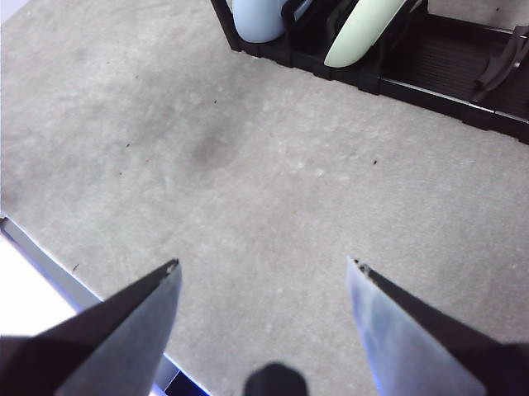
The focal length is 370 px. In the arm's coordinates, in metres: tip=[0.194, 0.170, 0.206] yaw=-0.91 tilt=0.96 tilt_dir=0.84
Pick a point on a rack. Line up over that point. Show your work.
Rack: pixel (446, 58)
Spot straight below the gripper: (327, 361)
Offset right in the picture ~ 0.150 m
Offset up in the picture ~ 0.294 m
Picture right, in the arm's axes = (cos(yaw), sin(yaw)) = (cos(-0.91), sin(-0.91)) = (0.614, -0.790)
Picture up, in the arm's axes = (-sin(yaw), cos(yaw)) = (0.790, 0.614)
Move = offset right * picture right + offset up * picture up = 0.150 * (0.614, -0.790) + 0.294 * (0.790, 0.614) = (0.324, 0.062) m
Goal = tip + move = (0.194, 0.170) + (0.324, 0.062) = (0.518, 0.232) m
Length of the move = sqrt(0.324**2 + 0.062**2) = 0.330 m
Lined up already (within 0.02 m)? 0.330 >= 0.02, so no
